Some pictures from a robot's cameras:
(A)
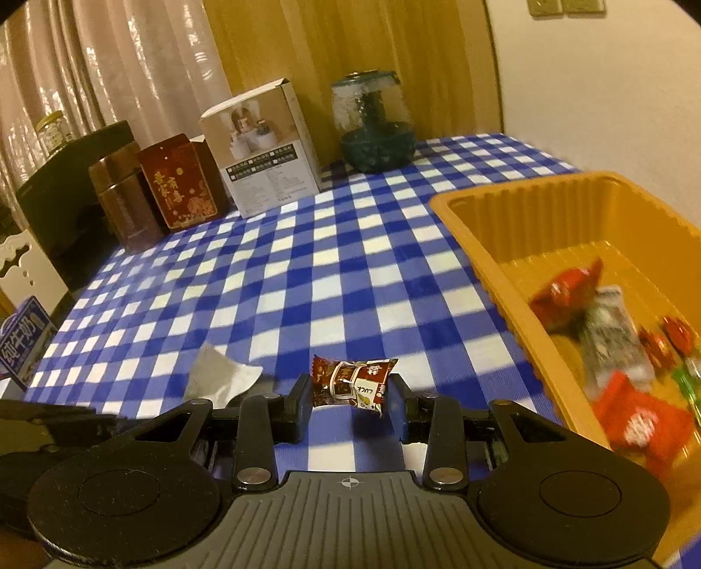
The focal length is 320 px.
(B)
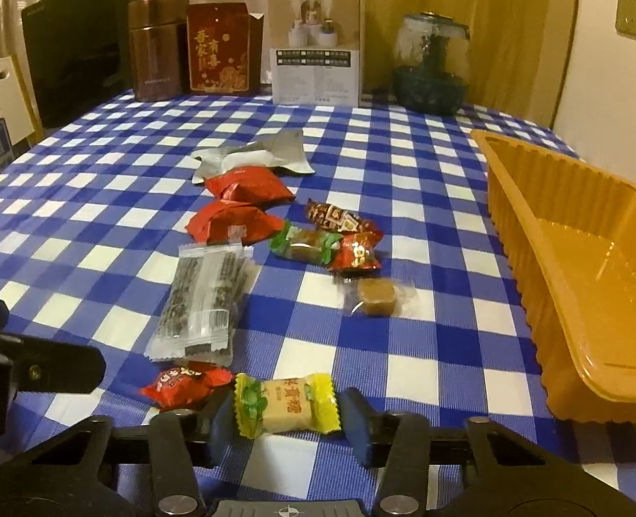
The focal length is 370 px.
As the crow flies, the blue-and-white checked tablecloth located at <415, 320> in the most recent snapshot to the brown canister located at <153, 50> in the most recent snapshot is 592 mm.
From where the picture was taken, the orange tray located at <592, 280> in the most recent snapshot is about 255 mm away.
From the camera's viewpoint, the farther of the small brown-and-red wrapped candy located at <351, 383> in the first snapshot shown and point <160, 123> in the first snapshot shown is point <160, 123> in the first snapshot shown.
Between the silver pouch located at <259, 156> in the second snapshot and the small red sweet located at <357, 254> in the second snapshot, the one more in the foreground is the small red sweet.
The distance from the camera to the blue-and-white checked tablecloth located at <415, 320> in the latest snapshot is 210 mm.
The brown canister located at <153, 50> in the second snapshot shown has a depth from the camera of 519 mm.
